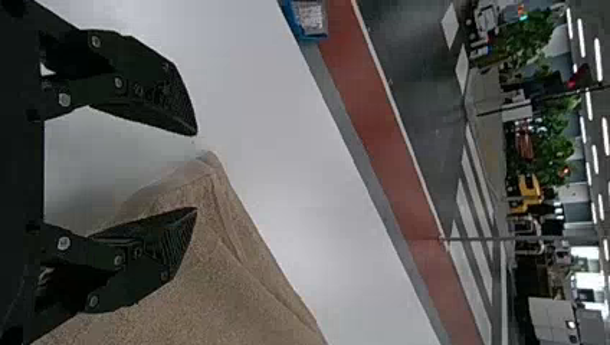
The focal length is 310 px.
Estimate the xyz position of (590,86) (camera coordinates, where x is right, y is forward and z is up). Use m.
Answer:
(4.656, 5.037, 1.378)

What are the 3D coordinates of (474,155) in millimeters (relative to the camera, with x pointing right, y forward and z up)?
(3268, 5999, 297)

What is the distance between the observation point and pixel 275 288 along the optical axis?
0.314 m

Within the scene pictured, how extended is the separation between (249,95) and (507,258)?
8.735 m

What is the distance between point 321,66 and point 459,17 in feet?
23.952

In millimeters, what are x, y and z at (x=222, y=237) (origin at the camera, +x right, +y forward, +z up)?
(-73, 274, -59)

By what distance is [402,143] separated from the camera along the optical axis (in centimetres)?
303.0

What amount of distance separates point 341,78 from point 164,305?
2.198 m

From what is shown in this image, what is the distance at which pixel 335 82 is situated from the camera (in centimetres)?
217.7

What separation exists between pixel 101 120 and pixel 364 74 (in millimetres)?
2582

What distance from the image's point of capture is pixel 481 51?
790.4 centimetres

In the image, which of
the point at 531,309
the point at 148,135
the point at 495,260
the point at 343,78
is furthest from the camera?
the point at 531,309

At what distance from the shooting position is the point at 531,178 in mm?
8591

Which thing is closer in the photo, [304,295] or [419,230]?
[304,295]

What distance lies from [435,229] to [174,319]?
3.561 m

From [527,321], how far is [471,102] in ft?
17.019

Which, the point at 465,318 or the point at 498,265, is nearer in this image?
the point at 465,318

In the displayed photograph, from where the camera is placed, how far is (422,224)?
10.172ft

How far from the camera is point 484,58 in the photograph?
24.799 feet

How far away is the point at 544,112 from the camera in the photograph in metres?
10.929

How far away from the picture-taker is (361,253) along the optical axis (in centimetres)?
46.1

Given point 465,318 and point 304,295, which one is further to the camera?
point 465,318

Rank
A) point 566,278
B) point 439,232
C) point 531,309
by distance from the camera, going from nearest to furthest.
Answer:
1. point 439,232
2. point 531,309
3. point 566,278
